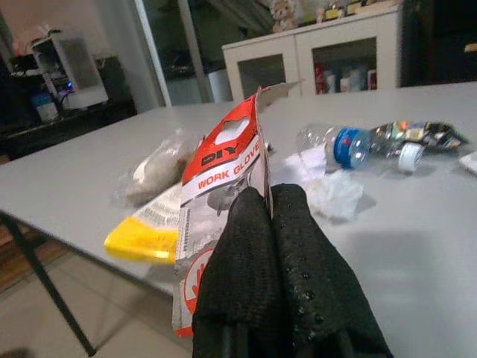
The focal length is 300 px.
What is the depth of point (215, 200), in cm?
13.9
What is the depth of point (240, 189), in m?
0.131
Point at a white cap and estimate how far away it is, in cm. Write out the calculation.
Location: (411, 152)
Opposite edges: (405, 171), (414, 143)
Size in pixels = √((414 - 405)² + (171 - 143)²) = 29 px
Physical size ≈ 3.1 cm
Distance = focal length · physical size / size in pixels = 300 · 3.1 / 29 = 32.1 cm
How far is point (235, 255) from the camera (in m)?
0.064
